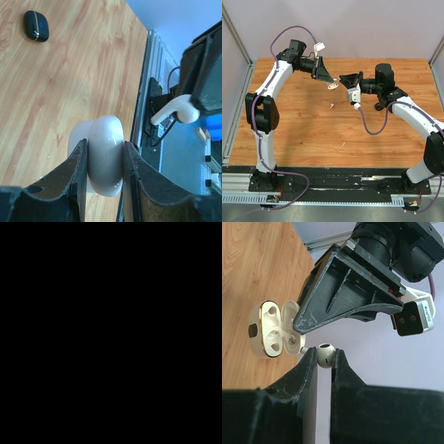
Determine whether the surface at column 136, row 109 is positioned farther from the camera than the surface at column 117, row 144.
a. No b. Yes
b. Yes
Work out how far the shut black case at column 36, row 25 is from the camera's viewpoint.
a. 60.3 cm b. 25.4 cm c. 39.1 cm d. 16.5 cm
c. 39.1 cm
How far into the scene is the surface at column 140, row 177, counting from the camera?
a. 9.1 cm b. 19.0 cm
a. 9.1 cm
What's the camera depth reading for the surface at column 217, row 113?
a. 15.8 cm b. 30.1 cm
a. 15.8 cm
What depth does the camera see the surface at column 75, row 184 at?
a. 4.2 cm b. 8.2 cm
b. 8.2 cm
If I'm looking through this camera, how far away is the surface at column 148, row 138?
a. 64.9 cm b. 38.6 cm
a. 64.9 cm
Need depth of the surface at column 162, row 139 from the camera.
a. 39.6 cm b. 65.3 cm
b. 65.3 cm
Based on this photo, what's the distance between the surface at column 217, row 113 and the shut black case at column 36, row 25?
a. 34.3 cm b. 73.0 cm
a. 34.3 cm
